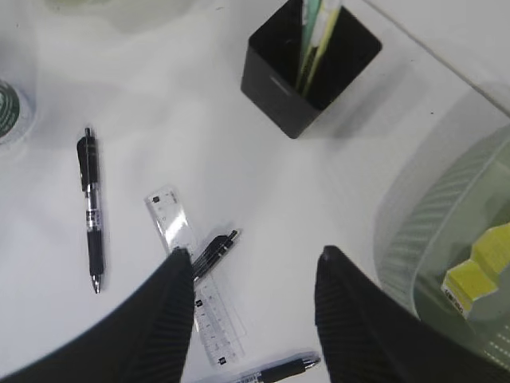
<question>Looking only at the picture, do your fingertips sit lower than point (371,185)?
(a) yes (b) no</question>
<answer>(a) yes</answer>
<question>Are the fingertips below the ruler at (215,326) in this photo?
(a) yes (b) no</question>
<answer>(b) no</answer>
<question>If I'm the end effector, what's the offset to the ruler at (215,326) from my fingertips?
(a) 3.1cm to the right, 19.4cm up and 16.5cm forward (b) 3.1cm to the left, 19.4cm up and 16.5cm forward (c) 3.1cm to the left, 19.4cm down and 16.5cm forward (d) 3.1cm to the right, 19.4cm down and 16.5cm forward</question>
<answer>(c) 3.1cm to the left, 19.4cm down and 16.5cm forward</answer>
